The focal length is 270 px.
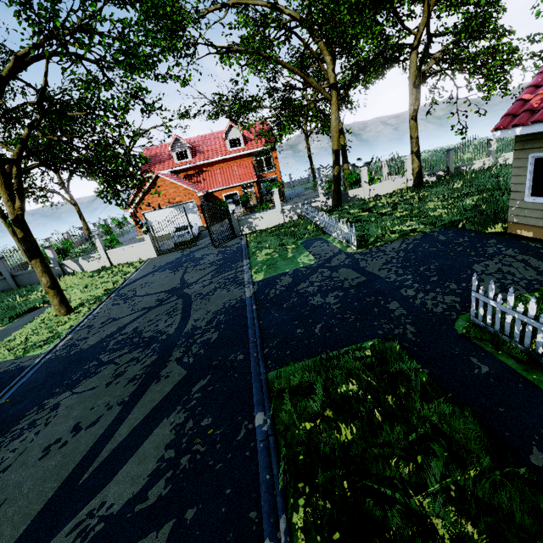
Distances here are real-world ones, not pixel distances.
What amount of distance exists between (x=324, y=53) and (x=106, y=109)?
47.4 feet

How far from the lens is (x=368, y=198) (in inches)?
755

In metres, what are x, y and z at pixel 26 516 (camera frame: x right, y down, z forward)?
(-3.68, 3.68, 4.08)

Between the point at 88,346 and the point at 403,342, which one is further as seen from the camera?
the point at 88,346

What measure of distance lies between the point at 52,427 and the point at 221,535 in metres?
4.69

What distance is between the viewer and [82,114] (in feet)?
25.9

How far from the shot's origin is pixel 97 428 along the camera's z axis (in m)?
5.42

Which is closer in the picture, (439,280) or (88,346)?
(439,280)

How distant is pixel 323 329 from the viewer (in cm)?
666

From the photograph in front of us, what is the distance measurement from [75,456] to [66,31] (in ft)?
46.6

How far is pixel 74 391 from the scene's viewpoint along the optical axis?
6730mm

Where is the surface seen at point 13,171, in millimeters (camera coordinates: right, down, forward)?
(-9344, -3617, 9852)

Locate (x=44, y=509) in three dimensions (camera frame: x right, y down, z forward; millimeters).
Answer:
(-3442, 3609, 4117)

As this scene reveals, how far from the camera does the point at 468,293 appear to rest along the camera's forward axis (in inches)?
257

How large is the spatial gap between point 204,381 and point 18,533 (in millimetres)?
3295

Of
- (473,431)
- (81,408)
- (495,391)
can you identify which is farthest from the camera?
(81,408)

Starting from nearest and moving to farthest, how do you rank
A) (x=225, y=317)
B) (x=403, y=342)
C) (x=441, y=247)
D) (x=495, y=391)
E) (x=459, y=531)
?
(x=459, y=531), (x=495, y=391), (x=403, y=342), (x=225, y=317), (x=441, y=247)

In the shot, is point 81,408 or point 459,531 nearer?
point 459,531

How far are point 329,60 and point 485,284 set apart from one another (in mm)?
16198

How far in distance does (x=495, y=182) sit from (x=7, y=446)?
2251 centimetres

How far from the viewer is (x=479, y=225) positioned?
10.0 m

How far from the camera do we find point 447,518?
9.57ft

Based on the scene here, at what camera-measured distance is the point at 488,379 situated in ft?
14.3
